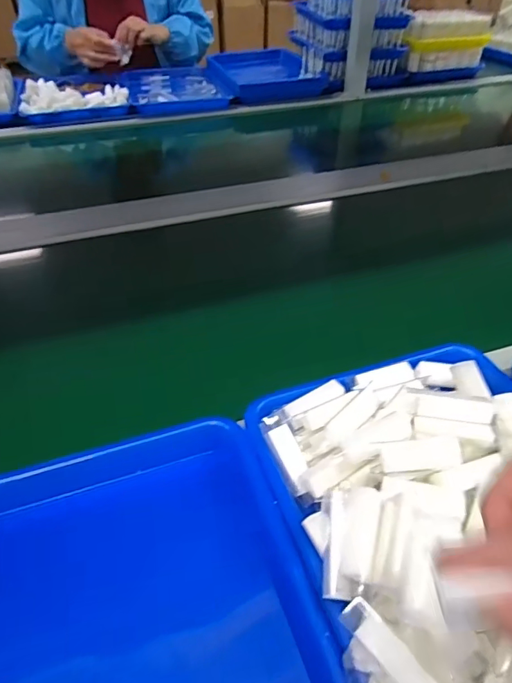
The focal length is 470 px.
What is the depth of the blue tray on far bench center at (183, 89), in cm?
116.4
